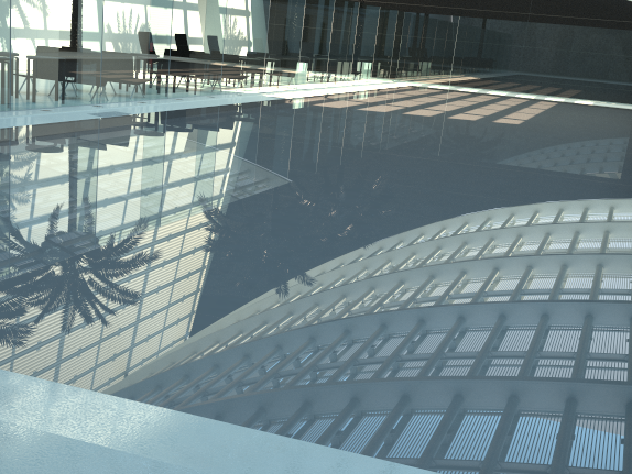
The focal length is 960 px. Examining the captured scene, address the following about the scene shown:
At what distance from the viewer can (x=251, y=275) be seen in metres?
6.74

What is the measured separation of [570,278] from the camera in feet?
25.3

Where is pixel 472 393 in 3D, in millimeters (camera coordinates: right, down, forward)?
(791, 790, 4853)

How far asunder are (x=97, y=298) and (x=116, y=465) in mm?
2410

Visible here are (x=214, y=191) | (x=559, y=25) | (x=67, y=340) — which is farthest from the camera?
(x=559, y=25)

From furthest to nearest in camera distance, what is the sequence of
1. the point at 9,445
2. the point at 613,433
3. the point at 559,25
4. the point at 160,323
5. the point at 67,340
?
the point at 559,25, the point at 160,323, the point at 67,340, the point at 613,433, the point at 9,445

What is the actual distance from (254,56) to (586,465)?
21.8 metres

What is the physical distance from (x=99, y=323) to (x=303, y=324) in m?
1.21

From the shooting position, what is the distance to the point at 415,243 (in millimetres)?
8434

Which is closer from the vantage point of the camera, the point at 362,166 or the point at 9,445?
the point at 9,445

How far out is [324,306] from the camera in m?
6.15

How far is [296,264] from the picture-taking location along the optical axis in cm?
721

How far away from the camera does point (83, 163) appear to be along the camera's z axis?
36.2 ft

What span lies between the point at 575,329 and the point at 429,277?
4.30 feet

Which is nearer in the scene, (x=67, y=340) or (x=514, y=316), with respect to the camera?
(x=67, y=340)

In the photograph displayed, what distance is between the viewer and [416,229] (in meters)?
9.10

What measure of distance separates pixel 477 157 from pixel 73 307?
1092 cm

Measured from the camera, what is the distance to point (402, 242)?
8.43 metres

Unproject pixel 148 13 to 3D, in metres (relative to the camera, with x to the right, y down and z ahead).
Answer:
(-3.30, -4.33, 19.26)

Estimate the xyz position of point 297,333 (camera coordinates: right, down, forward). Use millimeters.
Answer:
(-104, 558, 5514)

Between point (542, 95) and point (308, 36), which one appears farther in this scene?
point (542, 95)

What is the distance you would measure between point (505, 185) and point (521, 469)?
9.03 metres

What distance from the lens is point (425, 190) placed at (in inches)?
455
